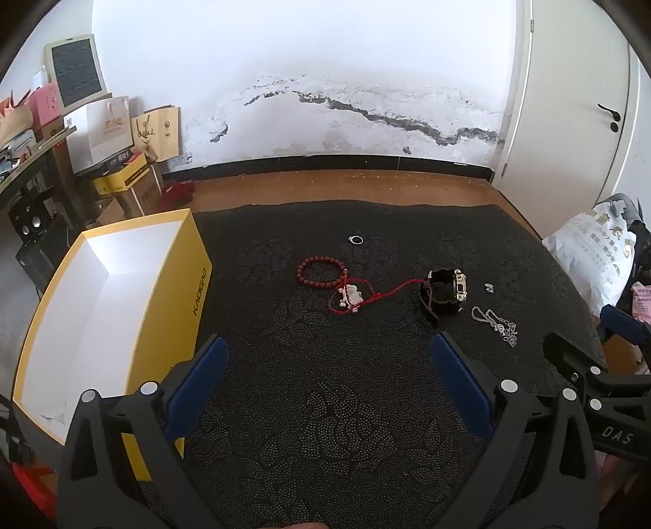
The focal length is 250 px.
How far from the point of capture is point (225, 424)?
0.20 m

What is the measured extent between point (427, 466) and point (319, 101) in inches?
62.79

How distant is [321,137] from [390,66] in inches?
25.43

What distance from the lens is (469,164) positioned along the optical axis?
61.19 inches

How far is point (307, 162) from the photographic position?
1523 mm

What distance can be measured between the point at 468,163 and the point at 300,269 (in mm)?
1796

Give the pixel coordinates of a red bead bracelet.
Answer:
(320, 273)

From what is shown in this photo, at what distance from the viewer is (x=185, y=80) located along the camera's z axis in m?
1.01

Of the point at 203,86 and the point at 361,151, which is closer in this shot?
the point at 203,86

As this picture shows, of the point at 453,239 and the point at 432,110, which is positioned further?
the point at 432,110

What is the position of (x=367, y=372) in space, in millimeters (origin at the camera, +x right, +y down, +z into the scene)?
(44, 119, 253)

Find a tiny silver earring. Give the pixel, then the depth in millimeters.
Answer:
(489, 288), 331 millimeters

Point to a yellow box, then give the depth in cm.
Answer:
(195, 293), 28.6 cm

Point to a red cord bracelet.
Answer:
(352,299)

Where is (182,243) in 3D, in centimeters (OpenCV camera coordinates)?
(-17.0, -2.3, 25.8)

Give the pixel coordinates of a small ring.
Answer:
[357, 239]

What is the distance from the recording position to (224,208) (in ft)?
4.18

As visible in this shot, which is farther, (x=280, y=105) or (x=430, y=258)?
(x=280, y=105)

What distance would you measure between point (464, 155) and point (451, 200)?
0.49 metres

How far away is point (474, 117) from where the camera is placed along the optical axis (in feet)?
4.25

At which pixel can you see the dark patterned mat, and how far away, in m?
(326, 427), 0.209 m

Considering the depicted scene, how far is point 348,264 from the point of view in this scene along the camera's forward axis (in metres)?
0.37

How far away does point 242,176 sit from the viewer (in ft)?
5.02
